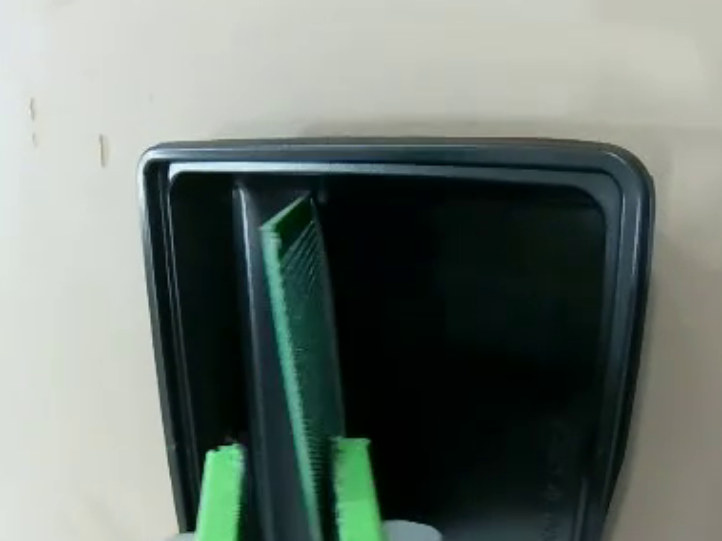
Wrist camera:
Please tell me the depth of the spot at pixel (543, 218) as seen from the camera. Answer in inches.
6.1 inches.

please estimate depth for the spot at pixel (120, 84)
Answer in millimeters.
Close to 236 millimeters.

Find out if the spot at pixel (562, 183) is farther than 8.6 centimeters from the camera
Yes

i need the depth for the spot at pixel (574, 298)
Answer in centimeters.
15.4 centimeters from the camera.

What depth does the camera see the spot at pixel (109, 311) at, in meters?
Depth: 0.267 meters.

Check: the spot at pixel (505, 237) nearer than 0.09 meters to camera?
No

